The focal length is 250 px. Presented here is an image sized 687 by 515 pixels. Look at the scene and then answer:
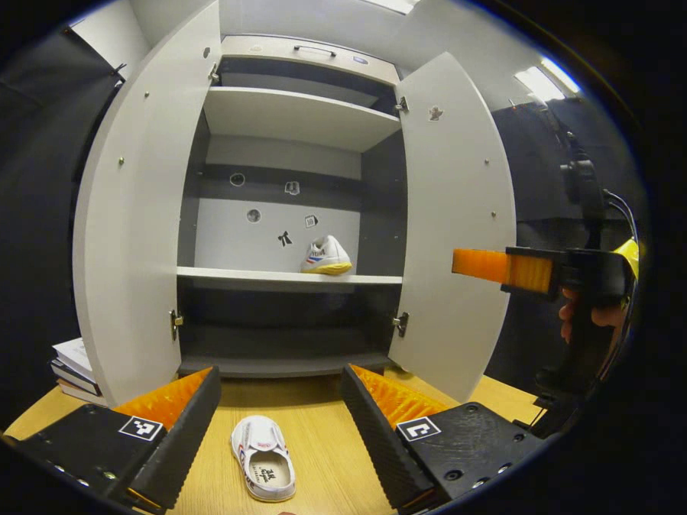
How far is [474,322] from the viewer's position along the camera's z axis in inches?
13.00

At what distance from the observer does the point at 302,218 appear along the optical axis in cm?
68.1

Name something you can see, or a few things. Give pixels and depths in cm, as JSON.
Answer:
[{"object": "yellow sole", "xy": [332, 270], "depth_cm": 43.7}, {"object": "white shoe cabinet", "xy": [291, 112], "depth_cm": 47.8}, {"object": "table", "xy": [329, 437], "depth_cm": 33.1}]

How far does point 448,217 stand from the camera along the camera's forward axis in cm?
40.5

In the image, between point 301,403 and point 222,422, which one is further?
point 301,403

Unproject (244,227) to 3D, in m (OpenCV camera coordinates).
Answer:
(-0.269, -0.097, 0.625)

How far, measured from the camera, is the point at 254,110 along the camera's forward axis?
1.483ft

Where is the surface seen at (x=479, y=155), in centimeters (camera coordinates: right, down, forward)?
(23.6, -18.7, 32.6)

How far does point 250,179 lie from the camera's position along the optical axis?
0.609m

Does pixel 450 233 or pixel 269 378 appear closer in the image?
pixel 450 233

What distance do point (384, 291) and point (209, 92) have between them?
65.0 centimetres

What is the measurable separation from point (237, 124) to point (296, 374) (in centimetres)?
68.0

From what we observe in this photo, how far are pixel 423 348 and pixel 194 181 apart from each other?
626mm

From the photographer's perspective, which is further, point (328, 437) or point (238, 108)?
point (238, 108)

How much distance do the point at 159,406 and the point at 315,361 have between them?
0.412 m

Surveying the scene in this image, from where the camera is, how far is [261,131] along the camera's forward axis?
1.858 ft

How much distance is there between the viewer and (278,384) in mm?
494

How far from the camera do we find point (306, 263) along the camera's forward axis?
493 mm
